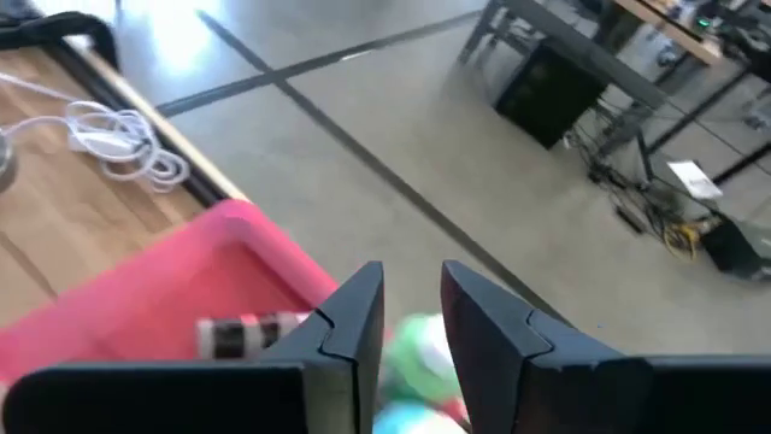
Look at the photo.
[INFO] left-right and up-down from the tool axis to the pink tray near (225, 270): left 6.1 in, then down 4.7 in
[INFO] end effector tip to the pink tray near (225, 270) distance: 11.7 in
